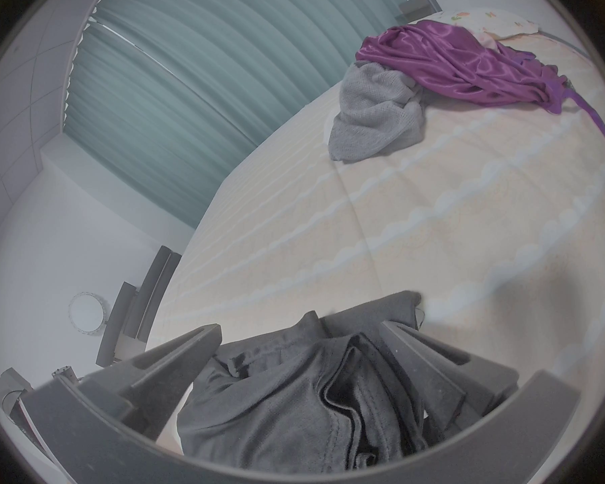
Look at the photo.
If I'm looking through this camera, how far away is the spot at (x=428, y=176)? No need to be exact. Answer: It's 15 cm away.
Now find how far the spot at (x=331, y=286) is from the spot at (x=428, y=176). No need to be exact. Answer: 15 cm
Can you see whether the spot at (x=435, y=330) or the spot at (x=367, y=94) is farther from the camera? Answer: The spot at (x=367, y=94), by depth.
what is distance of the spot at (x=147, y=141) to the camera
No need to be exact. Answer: Its depth is about 126 cm.
